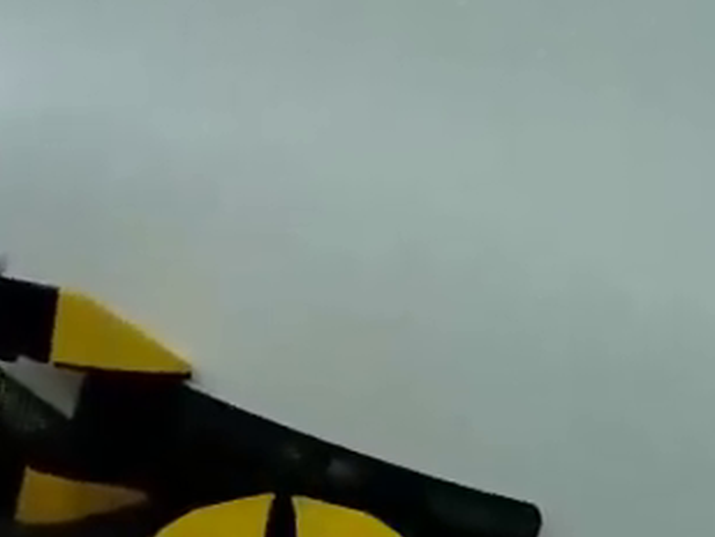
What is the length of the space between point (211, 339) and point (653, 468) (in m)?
0.151

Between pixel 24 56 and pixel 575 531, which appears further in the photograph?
pixel 24 56

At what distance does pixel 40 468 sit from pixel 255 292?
8.9 centimetres

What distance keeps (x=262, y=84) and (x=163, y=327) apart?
100 millimetres

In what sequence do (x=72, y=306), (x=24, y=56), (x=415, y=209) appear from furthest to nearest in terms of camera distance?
(x=24, y=56) → (x=415, y=209) → (x=72, y=306)

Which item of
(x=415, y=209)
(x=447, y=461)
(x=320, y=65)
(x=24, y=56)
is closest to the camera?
(x=447, y=461)

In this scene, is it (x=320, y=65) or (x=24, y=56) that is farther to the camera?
(x=24, y=56)

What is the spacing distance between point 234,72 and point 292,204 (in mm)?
67

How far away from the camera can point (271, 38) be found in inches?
7.23

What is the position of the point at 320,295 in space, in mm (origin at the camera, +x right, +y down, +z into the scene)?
(-12, 8, 154)

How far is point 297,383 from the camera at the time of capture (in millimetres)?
148

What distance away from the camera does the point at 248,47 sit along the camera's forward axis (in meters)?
0.185

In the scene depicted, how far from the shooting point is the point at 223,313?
6.21 inches

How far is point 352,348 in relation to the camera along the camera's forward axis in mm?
148

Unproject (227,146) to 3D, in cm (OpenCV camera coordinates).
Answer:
(-4.8, -4.6, 17.4)

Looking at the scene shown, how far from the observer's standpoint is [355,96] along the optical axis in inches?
6.68

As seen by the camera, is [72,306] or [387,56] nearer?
[72,306]

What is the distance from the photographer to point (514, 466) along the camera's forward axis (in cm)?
13.1

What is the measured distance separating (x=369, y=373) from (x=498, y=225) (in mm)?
61

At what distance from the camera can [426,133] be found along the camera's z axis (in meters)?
0.161

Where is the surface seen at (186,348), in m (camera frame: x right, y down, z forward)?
(-0.058, 0.028, 0.157)

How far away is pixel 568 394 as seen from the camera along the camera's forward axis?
0.437ft

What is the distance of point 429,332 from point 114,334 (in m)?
0.092
